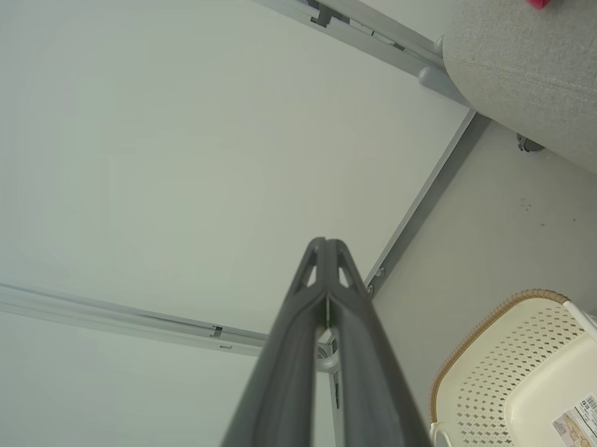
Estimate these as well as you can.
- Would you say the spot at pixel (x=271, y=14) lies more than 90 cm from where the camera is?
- No
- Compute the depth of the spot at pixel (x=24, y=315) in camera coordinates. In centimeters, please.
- 88.2 cm
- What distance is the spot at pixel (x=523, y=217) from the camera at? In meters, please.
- 0.574 m
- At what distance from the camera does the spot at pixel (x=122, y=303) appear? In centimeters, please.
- 103.1 cm
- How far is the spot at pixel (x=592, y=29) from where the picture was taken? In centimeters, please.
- 18.8 cm
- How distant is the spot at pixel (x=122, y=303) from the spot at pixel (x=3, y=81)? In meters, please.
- 0.679 m
